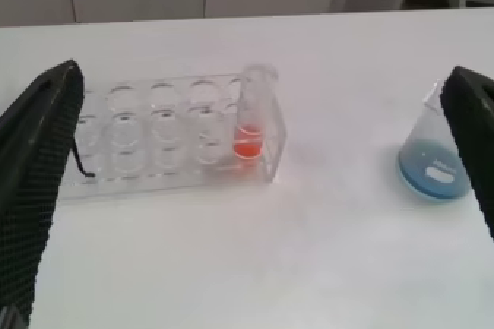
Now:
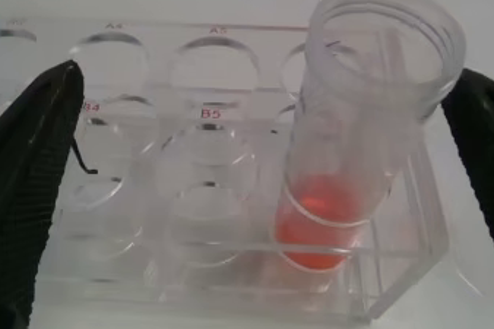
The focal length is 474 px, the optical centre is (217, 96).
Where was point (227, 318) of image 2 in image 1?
[220, 187]
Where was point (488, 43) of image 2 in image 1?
[312, 68]
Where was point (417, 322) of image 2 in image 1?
[290, 178]
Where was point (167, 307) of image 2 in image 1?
[197, 187]
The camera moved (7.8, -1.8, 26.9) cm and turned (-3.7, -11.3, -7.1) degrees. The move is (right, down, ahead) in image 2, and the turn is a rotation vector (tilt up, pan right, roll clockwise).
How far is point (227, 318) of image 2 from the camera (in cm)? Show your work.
In image 1: (220, 187)
Lens distortion: small
Corrected for the turn = (220, 187) rotated by (3.7, 11.3, 7.1) degrees = (304, 162)
Shift in y = 162 - 318 = -156 px
Pixels from centre = 162 - 96 = 66 px
Depth = (focal length * move down - pixels from centre * move ahead) / shift = (474 * (-1.8) - 66 * 26.9) / (-156) = (-853.2 - 1775.4) / (-156) = -2628.6 / (-156) = 16.8 cm
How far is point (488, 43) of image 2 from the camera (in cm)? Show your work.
In image 1: (312, 68)
Lens distortion: small
Corrected for the turn = (312, 68) rotated by (3.7, 11.3, 7.1) degrees = (420, 53)
Shift in x = 420 - 488 = -68 px
Pixels from centre = 420 - 217 = 203 px
Depth = (focal length * move right - pixels from centre * move ahead) / shift = (474 * 7.8 - 203 * 26.9) / (-68) = (3697.2 - 5460.7) / (-68) = -1763.5 / (-68) = 25.9 cm
